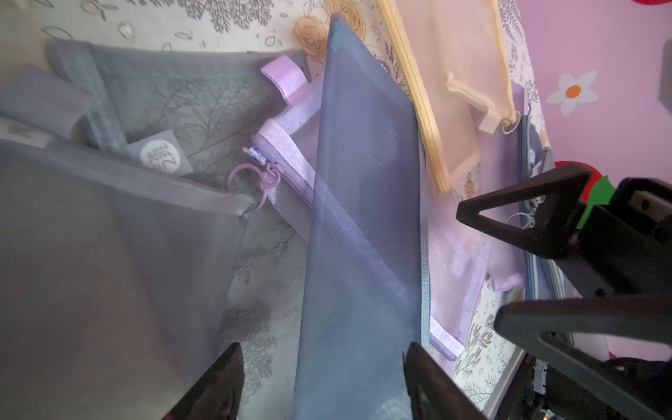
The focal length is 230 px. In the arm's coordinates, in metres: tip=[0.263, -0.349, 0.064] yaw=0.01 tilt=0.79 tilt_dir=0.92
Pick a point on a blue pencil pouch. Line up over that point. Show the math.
Blue pencil pouch: at (363, 217)
Spot straight below the gripper: (283, 320)
Gap right in the image ~ 0.042 m
Gap up in the image ~ 0.056 m
Image right, in the arm's axes = (cos(yaw), sin(yaw)) = (cos(0.01), sin(0.01)) = (1.000, 0.010)
Image up, in the arm's axes = (-sin(yaw), cos(yaw)) = (-0.010, 1.000)
Move = gap right * image right + gap up * image up = 0.042 * (1.000, 0.010) + 0.056 * (-0.010, 1.000) = (0.041, 0.056) m
Goal = tip + move = (0.263, -0.349) + (0.041, 0.056) = (0.304, -0.293) m
Length of the move = sqrt(0.041**2 + 0.056**2) = 0.069 m
Lined up before the move (within 0.02 m)? 0.069 >= 0.02, so no
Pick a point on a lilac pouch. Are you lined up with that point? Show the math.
Lilac pouch: at (291, 145)
Spot straight below the gripper: (283, 320)
Gap right in the image ~ -0.010 m (measured in the arm's xy plane; from this camera angle, the point appears right of the landing spot)
Gap up in the image ~ 0.085 m
Image right, in the arm's axes = (cos(yaw), sin(yaw)) = (cos(0.01), sin(0.01)) = (1.000, 0.010)
Image up, in the arm's axes = (-sin(yaw), cos(yaw)) = (-0.010, 1.000)
Move = gap right * image right + gap up * image up = -0.010 * (1.000, 0.010) + 0.085 * (-0.010, 1.000) = (-0.011, 0.085) m
Goal = tip + move = (0.263, -0.349) + (-0.011, 0.085) = (0.252, -0.264) m
Length of the move = sqrt((-0.011)**2 + 0.085**2) = 0.086 m
Lined up (within 0.02 m)? 0.086 >= 0.02, so no
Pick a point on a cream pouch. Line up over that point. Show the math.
Cream pouch: at (462, 65)
Spot straight below the gripper: (283, 320)
Gap right in the image ~ 0.159 m
Gap up in the image ~ 0.195 m
Image right, in the arm's axes = (cos(yaw), sin(yaw)) = (cos(0.01), sin(0.01)) = (1.000, 0.010)
Image up, in the arm's axes = (-sin(yaw), cos(yaw)) = (-0.010, 1.000)
Move = gap right * image right + gap up * image up = 0.159 * (1.000, 0.010) + 0.195 * (-0.010, 1.000) = (0.157, 0.197) m
Goal = tip + move = (0.263, -0.349) + (0.157, 0.197) = (0.420, -0.152) m
Length of the move = sqrt(0.157**2 + 0.197**2) = 0.252 m
Lined up before the move (within 0.02 m)? 0.252 >= 0.02, so no
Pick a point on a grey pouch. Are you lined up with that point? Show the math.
Grey pouch: at (109, 254)
Spot straight below the gripper: (283, 320)
Gap right in the image ~ -0.080 m
Gap up in the image ~ 0.037 m
Image right, in the arm's axes = (cos(yaw), sin(yaw)) = (cos(0.01), sin(0.01)) = (1.000, 0.010)
Image up, in the arm's axes = (-sin(yaw), cos(yaw)) = (-0.010, 1.000)
Move = gap right * image right + gap up * image up = -0.080 * (1.000, 0.010) + 0.037 * (-0.010, 1.000) = (-0.080, 0.036) m
Goal = tip + move = (0.263, -0.349) + (-0.080, 0.036) = (0.183, -0.313) m
Length of the move = sqrt((-0.080)**2 + 0.036**2) = 0.088 m
Lined up (within 0.02 m)? 0.088 >= 0.02, so no
